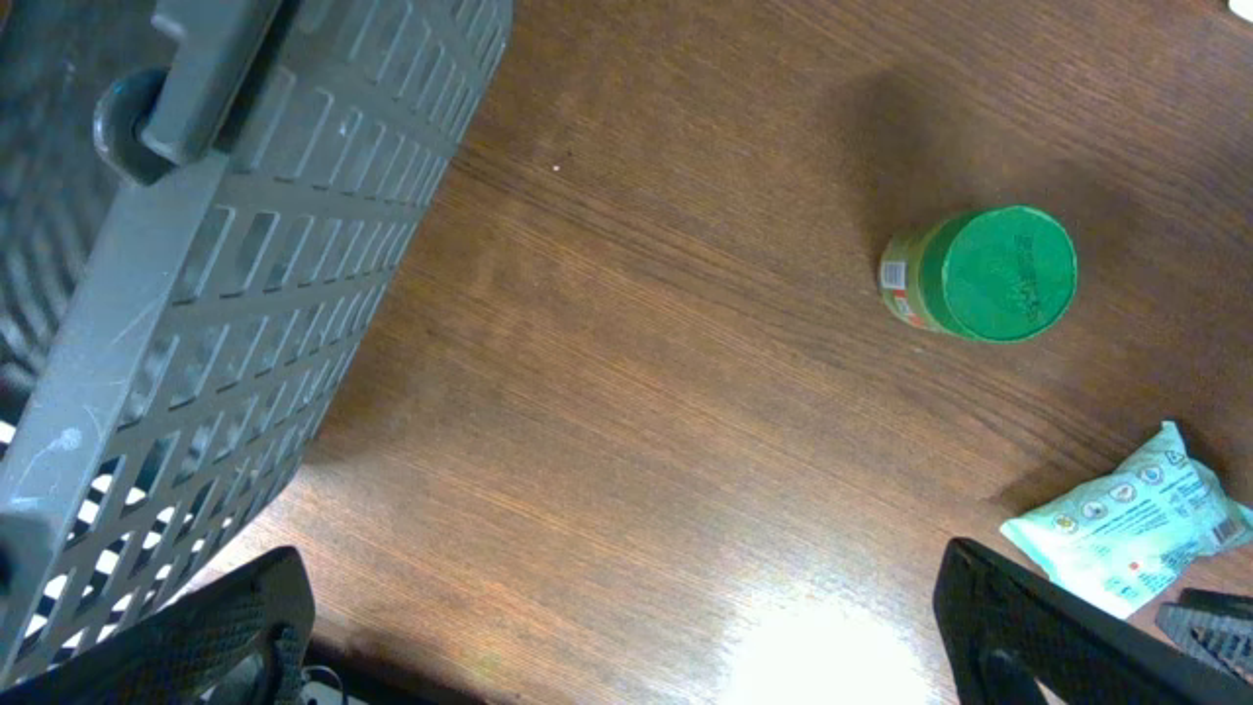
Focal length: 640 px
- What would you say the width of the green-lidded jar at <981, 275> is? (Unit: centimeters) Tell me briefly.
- A grasp on the green-lidded jar at <981, 275> requires a jaw opening of about 6.1cm.
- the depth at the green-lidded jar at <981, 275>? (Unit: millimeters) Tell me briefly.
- The green-lidded jar at <981, 275> lies at roughly 304mm from the camera.
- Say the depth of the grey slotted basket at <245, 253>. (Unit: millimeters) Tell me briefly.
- The distance between the lens and the grey slotted basket at <245, 253> is 182mm.
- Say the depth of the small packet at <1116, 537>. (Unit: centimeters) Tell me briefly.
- The camera sees the small packet at <1116, 537> at a depth of 38.6cm.
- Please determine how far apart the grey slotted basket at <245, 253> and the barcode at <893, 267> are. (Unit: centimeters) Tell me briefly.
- Straight-line distance, the grey slotted basket at <245, 253> to the barcode at <893, 267>: 31.6cm.
